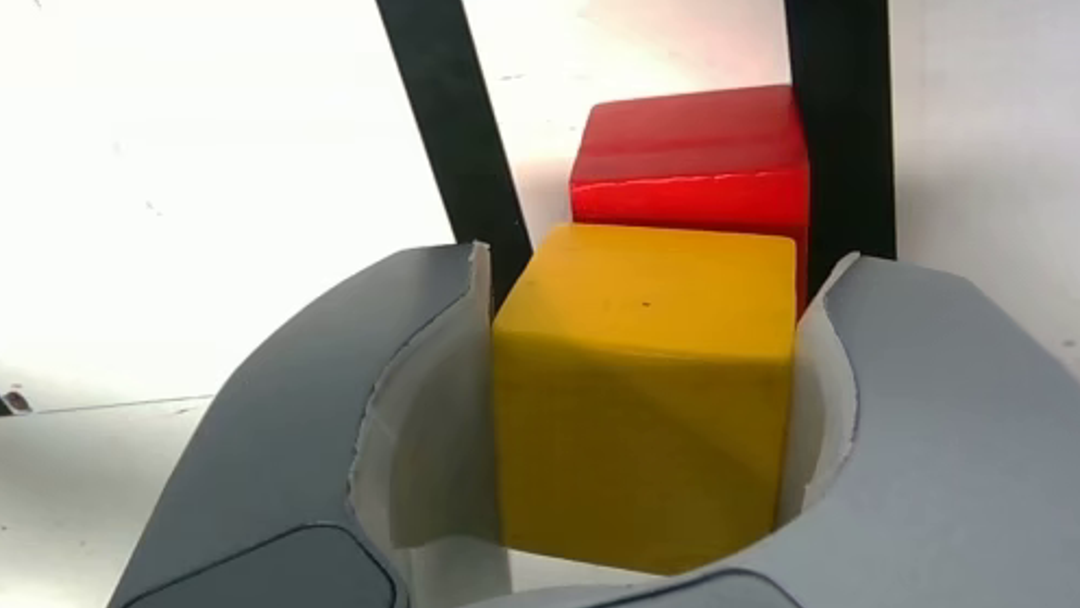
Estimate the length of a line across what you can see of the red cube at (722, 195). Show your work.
Actual size: about 3.9 cm
Edges: (571, 195), (808, 195)
Size in pixels = 808 - 571 = 237 px
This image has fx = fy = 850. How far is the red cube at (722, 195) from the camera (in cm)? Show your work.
Distance from the camera = focal length * actual size / size in pixels = 850 * 3.9 / 237 = 14.0 cm
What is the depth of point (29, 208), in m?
0.228
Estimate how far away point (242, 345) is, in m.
0.241
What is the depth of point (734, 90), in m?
0.171
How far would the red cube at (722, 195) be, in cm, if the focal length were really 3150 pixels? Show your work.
Distance from the camera = focal length * actual size / size in pixels = 3150 * 3.9 / 237 = 51.8 cm
